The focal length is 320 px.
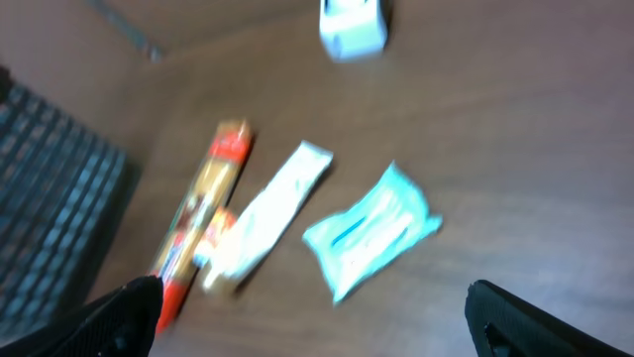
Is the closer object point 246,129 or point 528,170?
point 528,170

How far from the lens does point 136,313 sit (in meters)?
0.08

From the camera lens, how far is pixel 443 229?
1.023 feet

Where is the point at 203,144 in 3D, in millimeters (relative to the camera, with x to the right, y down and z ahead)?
(-204, -61, 594)

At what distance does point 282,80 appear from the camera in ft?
1.82

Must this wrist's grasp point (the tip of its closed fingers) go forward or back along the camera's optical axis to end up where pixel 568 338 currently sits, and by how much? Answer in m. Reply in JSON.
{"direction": "back", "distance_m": 0.035}

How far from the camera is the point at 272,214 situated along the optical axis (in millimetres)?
395

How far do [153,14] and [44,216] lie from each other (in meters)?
0.56

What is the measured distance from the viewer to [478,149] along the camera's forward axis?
329 mm

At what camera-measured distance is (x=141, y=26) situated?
0.86 m

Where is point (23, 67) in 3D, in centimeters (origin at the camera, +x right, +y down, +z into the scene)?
(-72.7, -27.3, 79.6)

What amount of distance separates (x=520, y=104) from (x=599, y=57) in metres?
0.08

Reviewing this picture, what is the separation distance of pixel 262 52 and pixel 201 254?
1.352 ft

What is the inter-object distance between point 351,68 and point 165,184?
394mm

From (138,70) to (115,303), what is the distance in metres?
1.08

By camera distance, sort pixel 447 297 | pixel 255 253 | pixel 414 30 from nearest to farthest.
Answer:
pixel 447 297 < pixel 255 253 < pixel 414 30

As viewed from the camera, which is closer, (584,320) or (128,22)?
(584,320)

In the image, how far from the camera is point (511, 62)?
353mm

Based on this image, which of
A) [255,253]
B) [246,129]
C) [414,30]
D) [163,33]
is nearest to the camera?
[255,253]

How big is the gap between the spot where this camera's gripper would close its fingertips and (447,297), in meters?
0.23

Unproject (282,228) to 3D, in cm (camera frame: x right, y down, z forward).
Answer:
(-3.9, 6.4, 40.1)

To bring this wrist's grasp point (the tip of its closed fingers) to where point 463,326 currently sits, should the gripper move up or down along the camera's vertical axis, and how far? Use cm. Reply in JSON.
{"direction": "down", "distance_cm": 9.1}

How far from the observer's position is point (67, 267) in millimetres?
539

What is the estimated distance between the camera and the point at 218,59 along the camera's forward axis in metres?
0.72

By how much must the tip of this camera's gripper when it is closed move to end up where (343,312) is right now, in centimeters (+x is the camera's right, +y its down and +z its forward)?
(3.0, 10.2, 23.0)

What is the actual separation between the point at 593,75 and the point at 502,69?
80 millimetres

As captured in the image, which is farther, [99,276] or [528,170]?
[99,276]
